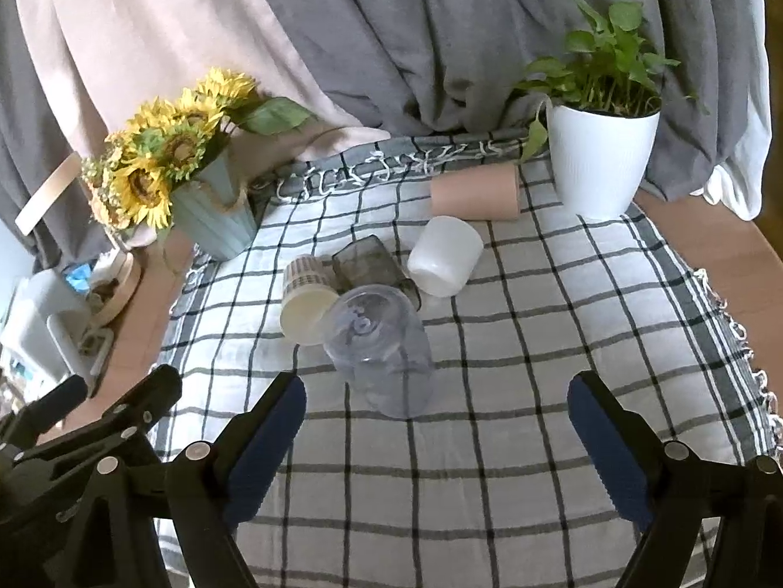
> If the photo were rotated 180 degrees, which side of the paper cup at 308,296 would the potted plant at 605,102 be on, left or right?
Left
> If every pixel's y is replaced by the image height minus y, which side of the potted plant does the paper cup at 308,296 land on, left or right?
Left
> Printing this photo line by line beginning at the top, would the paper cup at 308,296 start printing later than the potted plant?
Yes
